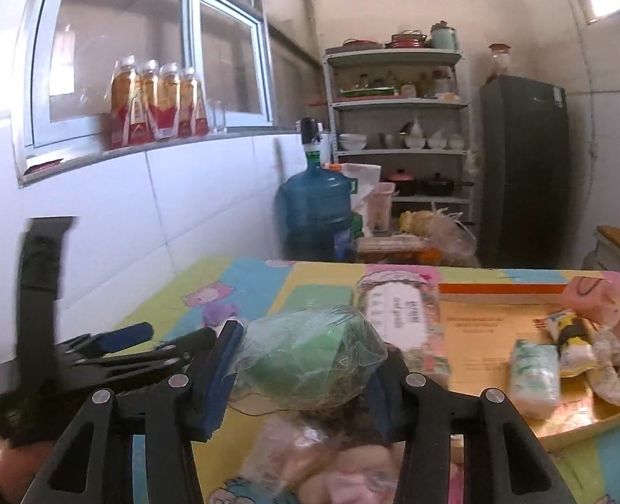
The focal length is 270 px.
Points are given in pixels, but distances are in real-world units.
need distance the spot at pixel (455, 82) to the spot at pixel (232, 196)
Round it. Answer: 2.0 m
Where along the depth axis is the spot at pixel (232, 196), counting from the camera? Round it. Answer: 0.7 m
Measure the straight-line distance from the spot at pixel (362, 109) to the spot at pixel (322, 103). Round it. Answer: 0.3 m
Estimate how far from the lens the spot at pixel (455, 82) is. Round it. Answer: 1.6 m
How far does the spot at pixel (322, 103) lie from the point of view of this shot? Round it. Answer: 1.8 m
